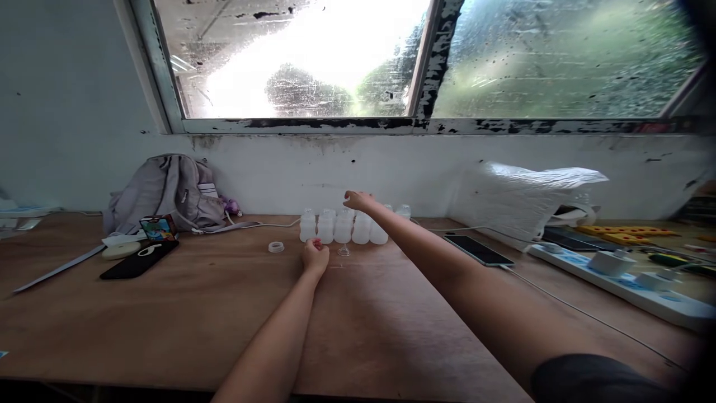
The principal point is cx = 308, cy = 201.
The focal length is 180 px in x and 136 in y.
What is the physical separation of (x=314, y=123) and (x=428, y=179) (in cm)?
51.1

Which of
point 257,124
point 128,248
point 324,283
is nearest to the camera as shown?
point 324,283

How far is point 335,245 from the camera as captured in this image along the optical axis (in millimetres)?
522

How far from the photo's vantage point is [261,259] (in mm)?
454

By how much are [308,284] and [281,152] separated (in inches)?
21.94

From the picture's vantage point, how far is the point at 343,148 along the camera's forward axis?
64.0 centimetres

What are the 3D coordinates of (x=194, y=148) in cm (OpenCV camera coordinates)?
(-43.1, -26.6, 66.7)

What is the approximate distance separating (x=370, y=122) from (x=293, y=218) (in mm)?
547

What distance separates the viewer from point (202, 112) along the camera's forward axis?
2408 millimetres

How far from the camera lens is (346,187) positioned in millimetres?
702

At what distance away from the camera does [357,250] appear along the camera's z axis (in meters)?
0.498

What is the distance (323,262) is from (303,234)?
16.3 cm

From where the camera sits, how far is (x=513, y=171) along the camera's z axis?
1.782ft

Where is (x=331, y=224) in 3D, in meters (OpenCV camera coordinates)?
(0.065, 0.082, 0.504)

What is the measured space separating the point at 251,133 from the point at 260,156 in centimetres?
10.8

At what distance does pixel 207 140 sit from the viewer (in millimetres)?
652

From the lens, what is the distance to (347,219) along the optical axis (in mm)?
507

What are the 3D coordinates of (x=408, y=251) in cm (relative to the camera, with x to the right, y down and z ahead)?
(16.1, 10.7, 28.9)

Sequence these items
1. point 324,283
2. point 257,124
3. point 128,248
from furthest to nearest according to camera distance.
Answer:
1. point 257,124
2. point 128,248
3. point 324,283

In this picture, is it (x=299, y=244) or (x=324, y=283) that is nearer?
(x=324, y=283)

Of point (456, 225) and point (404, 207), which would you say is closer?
point (404, 207)

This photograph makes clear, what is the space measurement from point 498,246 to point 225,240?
0.828 metres

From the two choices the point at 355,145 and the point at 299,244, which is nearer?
the point at 299,244
